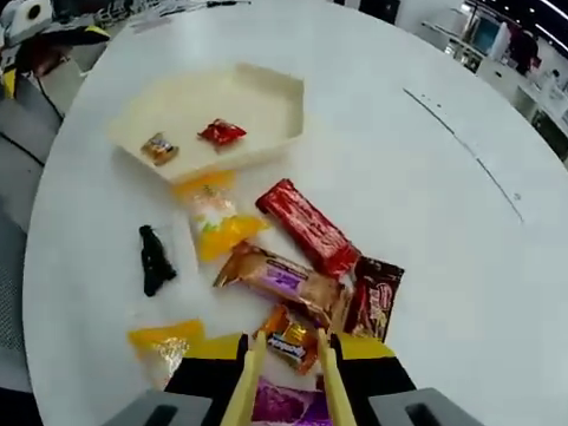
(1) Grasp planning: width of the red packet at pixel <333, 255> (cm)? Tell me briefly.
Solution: About 2.7 centimetres across.
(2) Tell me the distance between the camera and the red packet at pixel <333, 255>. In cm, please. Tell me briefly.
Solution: About 16.9 centimetres.
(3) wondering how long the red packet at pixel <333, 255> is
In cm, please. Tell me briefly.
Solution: 8.2 centimetres or so.
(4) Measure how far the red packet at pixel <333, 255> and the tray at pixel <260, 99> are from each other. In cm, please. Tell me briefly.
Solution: approx 21.4 centimetres
